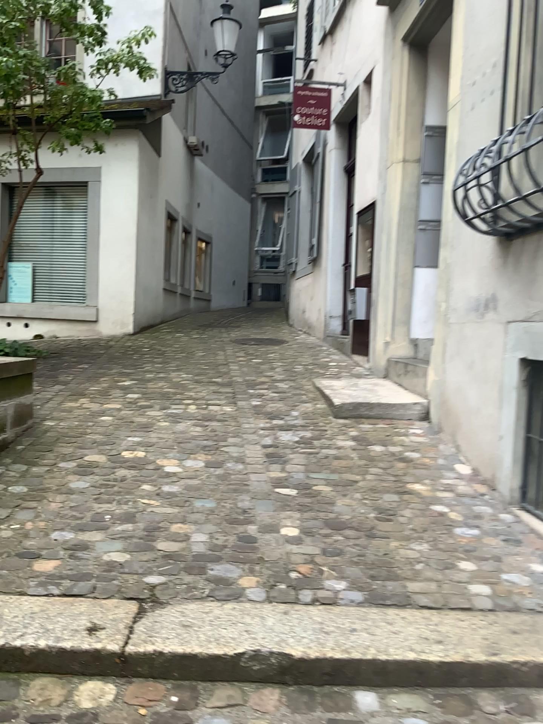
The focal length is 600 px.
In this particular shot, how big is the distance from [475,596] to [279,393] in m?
2.70

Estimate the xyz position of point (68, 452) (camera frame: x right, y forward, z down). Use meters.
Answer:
(-1.09, 3.26, 0.53)

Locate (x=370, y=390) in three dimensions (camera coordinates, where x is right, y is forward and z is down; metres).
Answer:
(0.75, 4.52, 0.27)

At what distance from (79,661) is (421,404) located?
2.94 meters

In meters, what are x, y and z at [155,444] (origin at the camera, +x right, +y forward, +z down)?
(-0.66, 3.48, 0.52)

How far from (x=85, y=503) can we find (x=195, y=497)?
19.6 inches

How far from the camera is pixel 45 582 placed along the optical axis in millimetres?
2135

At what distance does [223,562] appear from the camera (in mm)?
2316

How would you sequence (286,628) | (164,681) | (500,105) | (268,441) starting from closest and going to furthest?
1. (164,681)
2. (286,628)
3. (500,105)
4. (268,441)

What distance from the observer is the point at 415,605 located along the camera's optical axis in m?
2.12

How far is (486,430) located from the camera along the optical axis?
322 centimetres

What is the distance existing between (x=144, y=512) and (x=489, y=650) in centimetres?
149

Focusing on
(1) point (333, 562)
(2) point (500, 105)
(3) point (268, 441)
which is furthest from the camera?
(3) point (268, 441)

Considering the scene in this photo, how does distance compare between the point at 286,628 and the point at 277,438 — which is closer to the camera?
the point at 286,628

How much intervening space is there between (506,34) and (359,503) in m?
2.58

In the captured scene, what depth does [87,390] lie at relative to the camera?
448 centimetres

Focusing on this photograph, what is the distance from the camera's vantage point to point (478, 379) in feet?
10.9

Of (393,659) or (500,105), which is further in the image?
(500,105)

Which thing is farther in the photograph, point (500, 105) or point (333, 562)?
point (500, 105)

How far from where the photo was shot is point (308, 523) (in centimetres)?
268

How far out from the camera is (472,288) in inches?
136

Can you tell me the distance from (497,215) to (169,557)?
214cm

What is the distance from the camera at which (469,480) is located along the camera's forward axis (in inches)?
129
